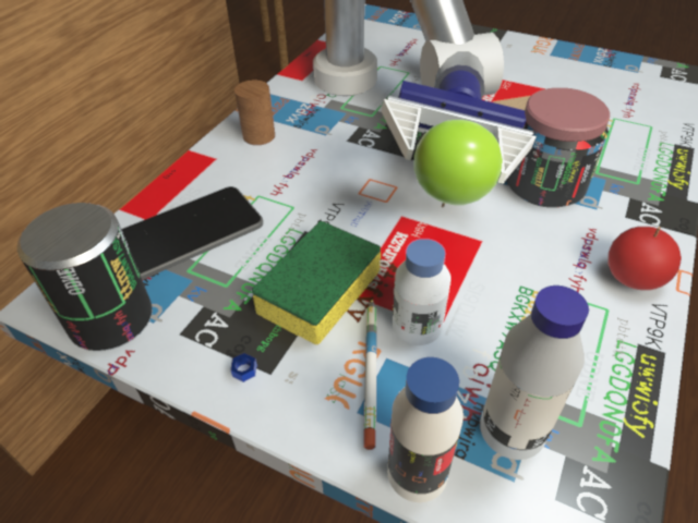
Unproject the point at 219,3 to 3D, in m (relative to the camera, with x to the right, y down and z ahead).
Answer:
(-0.253, -0.504, 1.120)

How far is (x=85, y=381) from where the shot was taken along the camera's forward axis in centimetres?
111.4

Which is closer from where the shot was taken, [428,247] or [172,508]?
[428,247]

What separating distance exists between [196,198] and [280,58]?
4.845 ft

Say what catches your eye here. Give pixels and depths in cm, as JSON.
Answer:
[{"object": "jar", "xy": [561, 146], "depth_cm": 55.4}, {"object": "pen", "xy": [370, 379], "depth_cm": 45.8}, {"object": "bottle", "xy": [424, 430], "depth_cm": 33.3}, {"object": "can", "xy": [86, 275], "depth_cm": 42.7}]

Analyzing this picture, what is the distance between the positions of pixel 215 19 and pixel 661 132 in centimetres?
83.2

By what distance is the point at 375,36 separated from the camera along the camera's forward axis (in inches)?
35.60

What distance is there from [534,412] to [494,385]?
0.105 feet

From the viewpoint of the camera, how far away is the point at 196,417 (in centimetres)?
45.0

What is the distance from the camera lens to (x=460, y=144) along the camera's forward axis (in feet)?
1.359

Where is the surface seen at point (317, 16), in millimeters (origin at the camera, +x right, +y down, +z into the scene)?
(-133, -1044, 2442)

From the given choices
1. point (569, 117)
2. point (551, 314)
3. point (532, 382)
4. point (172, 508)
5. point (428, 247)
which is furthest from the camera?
point (172, 508)

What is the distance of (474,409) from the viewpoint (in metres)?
0.449

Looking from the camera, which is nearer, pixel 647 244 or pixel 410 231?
pixel 647 244

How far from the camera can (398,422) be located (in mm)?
344

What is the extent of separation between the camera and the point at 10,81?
0.783m

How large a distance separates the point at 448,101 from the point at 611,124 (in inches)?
12.53

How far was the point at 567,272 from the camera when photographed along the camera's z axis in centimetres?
54.8
